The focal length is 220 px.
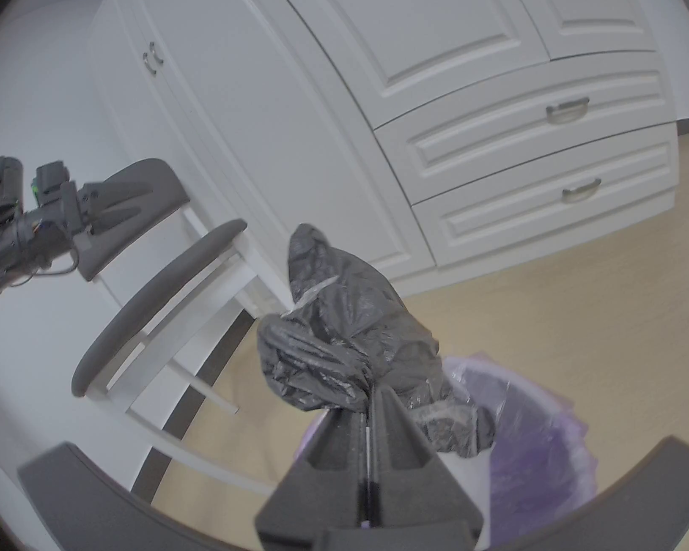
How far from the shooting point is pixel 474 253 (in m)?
0.48

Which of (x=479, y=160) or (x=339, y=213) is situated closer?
(x=479, y=160)

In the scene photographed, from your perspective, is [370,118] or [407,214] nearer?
[370,118]

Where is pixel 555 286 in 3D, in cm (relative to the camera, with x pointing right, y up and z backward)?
(46.8, -2.8, -35.9)

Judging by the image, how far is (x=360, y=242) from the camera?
563 mm

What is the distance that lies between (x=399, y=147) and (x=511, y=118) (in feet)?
0.77

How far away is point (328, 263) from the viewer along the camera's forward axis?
106 millimetres

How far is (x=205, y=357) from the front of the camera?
877 millimetres

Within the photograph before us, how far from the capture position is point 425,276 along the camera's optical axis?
58.1cm

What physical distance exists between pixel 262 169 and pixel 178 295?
381 mm

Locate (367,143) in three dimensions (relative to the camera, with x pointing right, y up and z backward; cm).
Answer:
(4.4, 27.1, -40.8)

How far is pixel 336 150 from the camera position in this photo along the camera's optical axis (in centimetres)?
43.4

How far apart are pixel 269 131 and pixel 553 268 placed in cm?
75.4

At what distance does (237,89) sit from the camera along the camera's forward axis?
38.9 cm

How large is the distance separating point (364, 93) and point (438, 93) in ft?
0.46

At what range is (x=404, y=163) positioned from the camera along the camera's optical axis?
16.18 inches

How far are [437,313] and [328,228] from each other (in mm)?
358

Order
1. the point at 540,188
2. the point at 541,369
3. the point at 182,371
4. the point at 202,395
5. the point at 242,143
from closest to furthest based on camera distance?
the point at 541,369
the point at 540,188
the point at 242,143
the point at 182,371
the point at 202,395

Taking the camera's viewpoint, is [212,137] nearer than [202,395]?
Yes

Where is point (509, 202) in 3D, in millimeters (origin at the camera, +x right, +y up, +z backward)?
(355, 158, -383)

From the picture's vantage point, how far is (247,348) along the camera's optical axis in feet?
3.17

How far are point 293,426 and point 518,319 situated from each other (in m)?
0.59

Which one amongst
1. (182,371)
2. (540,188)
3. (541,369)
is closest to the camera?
(541,369)
